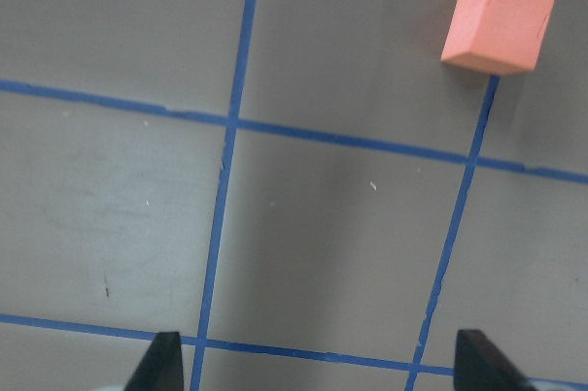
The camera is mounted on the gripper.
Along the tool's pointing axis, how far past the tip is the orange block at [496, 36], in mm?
249 millimetres.

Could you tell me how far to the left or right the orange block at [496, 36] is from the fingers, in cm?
Right by 15.5 centimetres.

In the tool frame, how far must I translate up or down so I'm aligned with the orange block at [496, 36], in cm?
Up by 15.1 centimetres.

